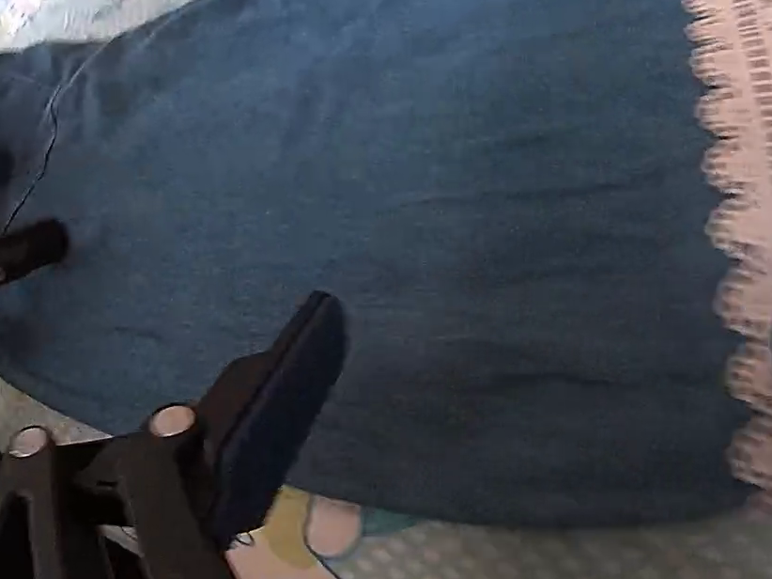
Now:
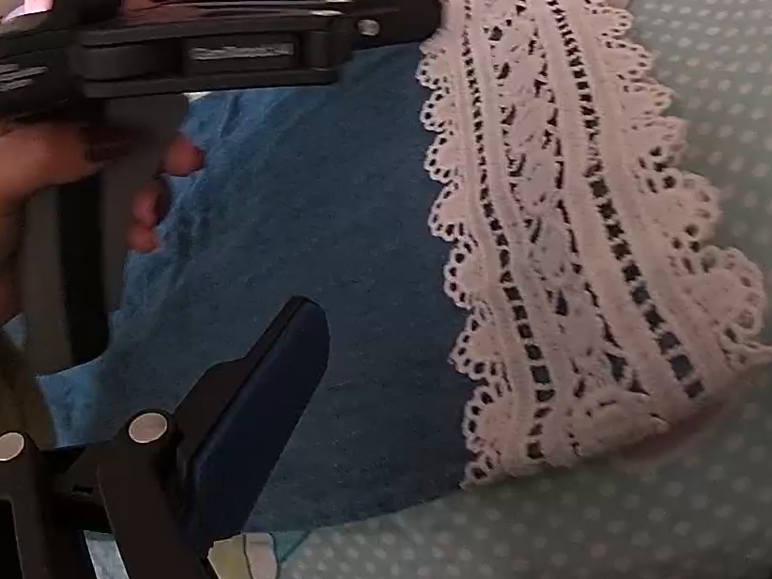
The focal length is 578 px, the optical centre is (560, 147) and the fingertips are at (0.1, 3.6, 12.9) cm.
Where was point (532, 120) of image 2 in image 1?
out of view
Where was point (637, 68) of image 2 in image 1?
out of view
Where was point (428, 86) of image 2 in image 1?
[706, 80]
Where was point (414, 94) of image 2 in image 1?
[679, 77]
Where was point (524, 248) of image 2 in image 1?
out of view
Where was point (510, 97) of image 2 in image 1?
out of view
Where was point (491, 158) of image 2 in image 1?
out of view
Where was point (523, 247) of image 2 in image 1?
out of view
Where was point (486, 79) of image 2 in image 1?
out of view
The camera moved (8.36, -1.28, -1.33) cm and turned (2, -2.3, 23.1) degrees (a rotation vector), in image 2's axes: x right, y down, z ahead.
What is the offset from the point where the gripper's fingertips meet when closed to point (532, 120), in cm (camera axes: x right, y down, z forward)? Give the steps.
Same point in image 1: out of view, so can't triangulate
Estimated depth ≈ 14.7 cm
Right of the camera = (x − centre x) × depth / focal length = (532 − 560) × 14.7 / 578 = -0.7 cm
Down from the camera = (y − centre y) × depth / focal length = (120 − 147) × 14.7 / 578 = -0.7 cm
From the fingertips = (right, down, depth) − fingertips = (-0.7, -0.7, 14.7) − (0.1, 3.6, 12.9) = (-0.8, -4.3, 1.8) cm
Would closing now pinch that exact spot? no
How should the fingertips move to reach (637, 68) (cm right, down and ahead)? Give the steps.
Same point in image 1: out of view, so can't triangulate
Estimated depth ≈ 14.4 cm
Right of the camera = (x − centre x) × depth / focal length = (637 − 560) × 14.4 / 578 = 1.9 cm
Down from the camera = (y − centre y) × depth / focal length = (68 − 147) × 14.4 / 578 = -2.0 cm
From the fingertips = (right, down, depth) − fingertips = (1.9, -2.0, 14.4) − (0.1, 3.6, 12.9) = (1.8, -5.6, 1.5) cm
Would closing now pinch that exact spot? no
